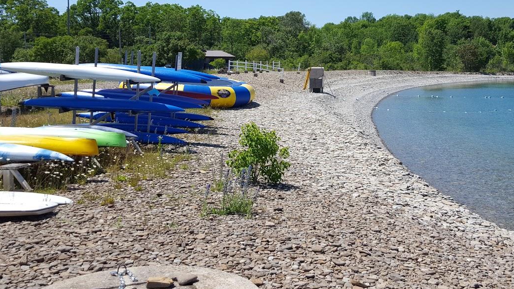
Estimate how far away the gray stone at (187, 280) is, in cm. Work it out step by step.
Endpoints: (174, 280), (198, 278)
Real size ~ 24.2 cm
Apparent size = sqrt((198 - 174)**2 + (280 - 278)**2) = 24 px
Focal length ~ 520 px
Distance = focal length * real size / apparent size = 520 * 24.2 / 24 = 524.3 cm
